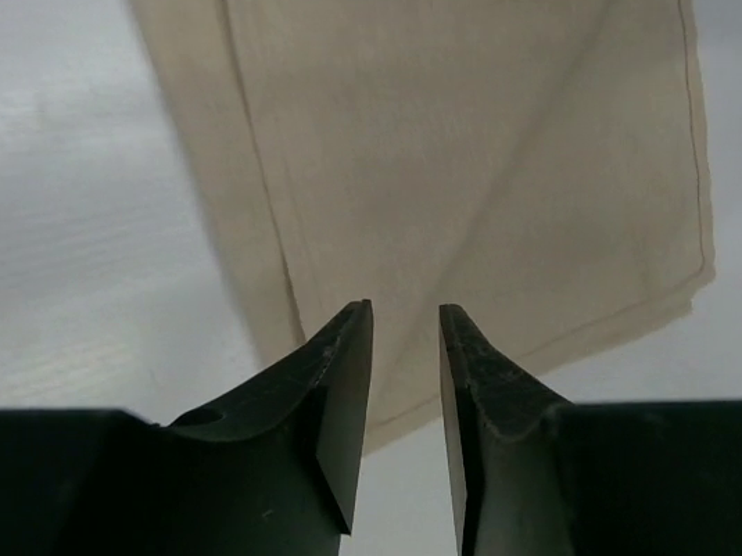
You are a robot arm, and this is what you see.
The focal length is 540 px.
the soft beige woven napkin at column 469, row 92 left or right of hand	right
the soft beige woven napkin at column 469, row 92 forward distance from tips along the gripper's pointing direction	0.133 meters
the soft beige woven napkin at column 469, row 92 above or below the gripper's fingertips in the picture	above
